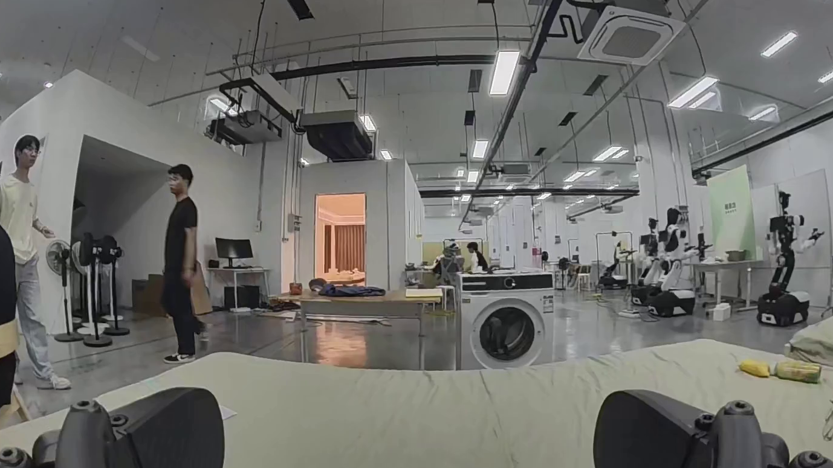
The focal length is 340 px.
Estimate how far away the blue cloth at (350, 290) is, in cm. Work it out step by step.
Real span: about 39.1 cm
Endpoints: (320, 289), (385, 293)
Span in the image = sqrt((385 - 320)^2 + (293 - 289)^2) = 65 px
Depth = focal length * real span / span in the image = 340 * 39.1 / 65 = 204.5 cm
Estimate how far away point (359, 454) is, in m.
0.55
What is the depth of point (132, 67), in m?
5.76
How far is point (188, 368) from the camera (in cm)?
89.5
